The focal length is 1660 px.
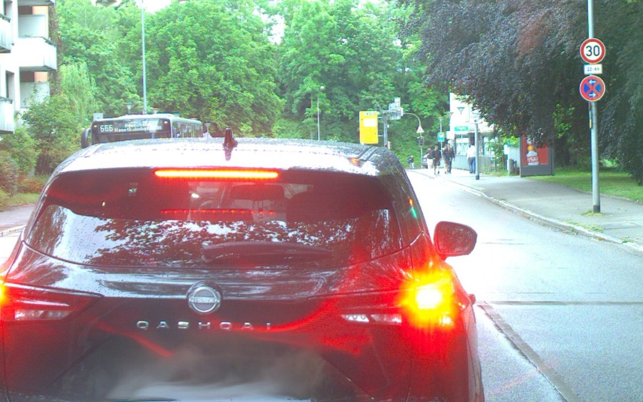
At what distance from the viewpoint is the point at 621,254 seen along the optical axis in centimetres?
2577

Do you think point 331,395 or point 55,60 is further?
point 55,60

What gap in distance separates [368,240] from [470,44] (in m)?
54.8

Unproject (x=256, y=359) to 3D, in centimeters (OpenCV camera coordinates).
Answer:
(-20, 49, 512)

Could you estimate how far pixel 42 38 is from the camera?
65726 millimetres

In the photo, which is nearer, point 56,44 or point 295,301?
point 295,301

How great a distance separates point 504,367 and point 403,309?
738 cm

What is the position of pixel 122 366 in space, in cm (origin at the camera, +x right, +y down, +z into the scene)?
(-62, 51, 516)

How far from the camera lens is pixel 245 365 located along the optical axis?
5.13 m

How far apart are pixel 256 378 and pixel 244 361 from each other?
2.6 inches

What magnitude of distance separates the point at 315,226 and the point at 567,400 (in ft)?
18.3

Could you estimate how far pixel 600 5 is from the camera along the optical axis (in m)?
44.0

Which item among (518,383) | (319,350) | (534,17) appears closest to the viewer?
(319,350)

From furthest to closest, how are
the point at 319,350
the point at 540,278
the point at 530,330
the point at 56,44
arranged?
the point at 56,44 → the point at 540,278 → the point at 530,330 → the point at 319,350

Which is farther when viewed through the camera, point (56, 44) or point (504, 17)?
point (56, 44)

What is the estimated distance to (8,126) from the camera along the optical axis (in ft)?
174

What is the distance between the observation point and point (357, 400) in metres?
5.17

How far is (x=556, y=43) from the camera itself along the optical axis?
164ft

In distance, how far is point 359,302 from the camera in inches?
205

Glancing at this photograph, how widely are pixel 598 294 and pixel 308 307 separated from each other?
14072mm

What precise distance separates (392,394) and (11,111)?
49166 millimetres

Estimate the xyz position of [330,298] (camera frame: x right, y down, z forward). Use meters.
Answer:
(0.03, 0.30, 5.16)

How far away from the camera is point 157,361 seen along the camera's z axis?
5.14 meters
